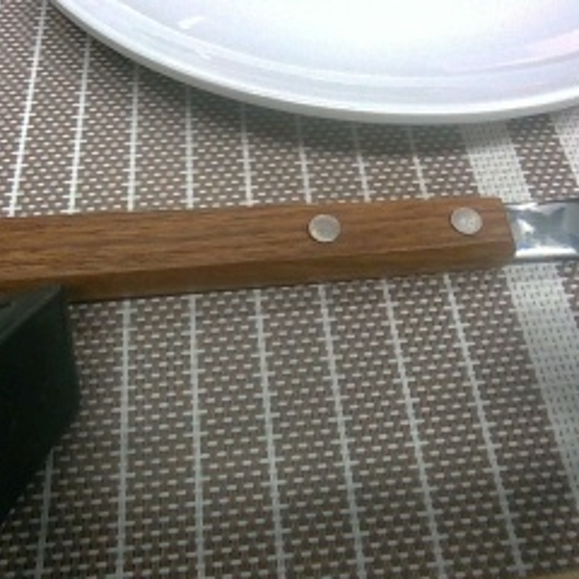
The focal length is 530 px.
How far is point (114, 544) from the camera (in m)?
0.084
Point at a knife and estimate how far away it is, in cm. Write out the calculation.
Pixel: (121, 254)
Opposite edges: (386, 200), (390, 275)
Size in pixels = √((390 − 386)² + (275 − 200)²) = 75 px
Actual size ≈ 1.4 cm
Depth = focal length × actual size ÷ size in pixels = 530 × 1.4 ÷ 75 = 9.9 cm
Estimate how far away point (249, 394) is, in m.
0.095
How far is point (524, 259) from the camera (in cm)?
10.4
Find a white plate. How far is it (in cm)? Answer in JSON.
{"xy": [379, 61], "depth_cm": 12.5}
